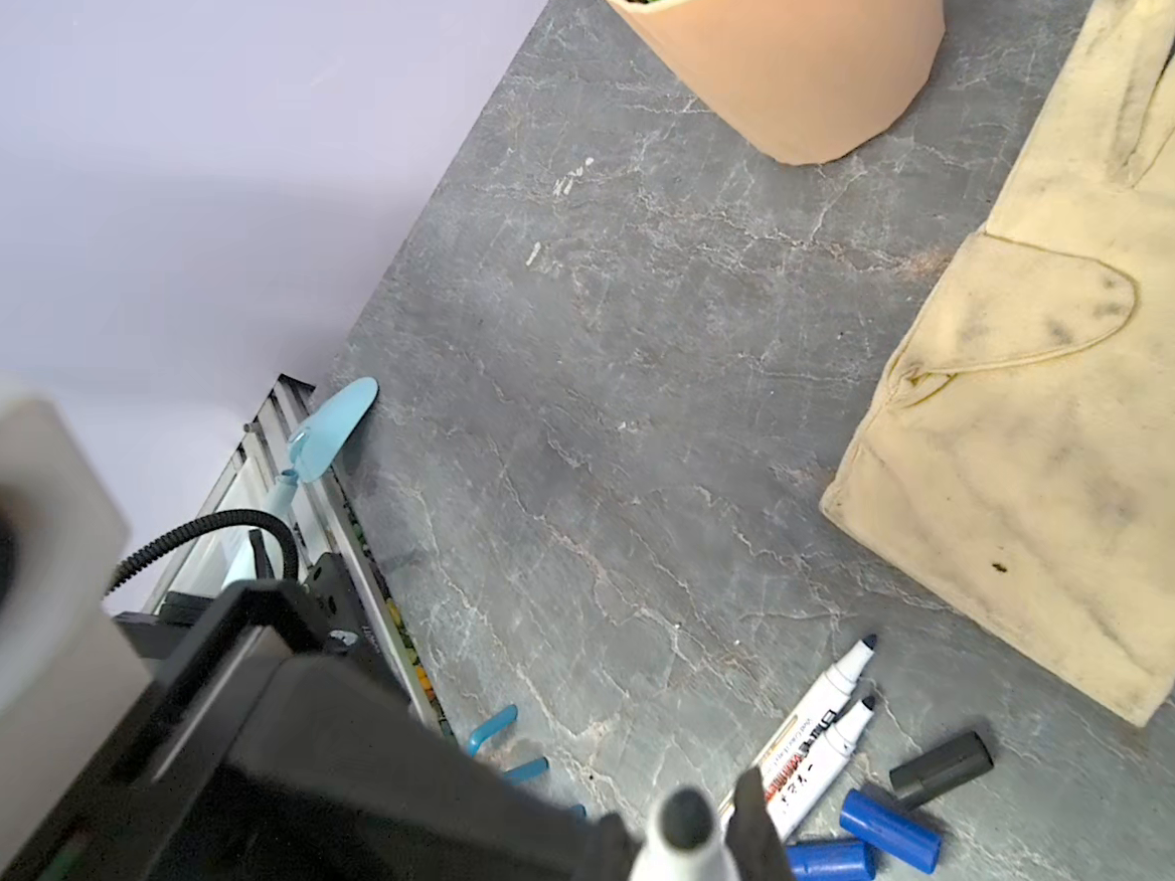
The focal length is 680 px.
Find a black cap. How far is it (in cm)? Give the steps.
Location: (940, 767)
Edges: (895, 793), (986, 746)
Apparent span = √((986 − 895)² + (793 − 746)²) = 102 px
True span ≈ 3.5 cm
Depth = focal length × true span ÷ apparent span = 680 × 3.5 ÷ 102 = 23.3 cm
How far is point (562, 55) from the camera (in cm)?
51.0
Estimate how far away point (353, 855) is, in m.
0.11
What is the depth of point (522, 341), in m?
0.45
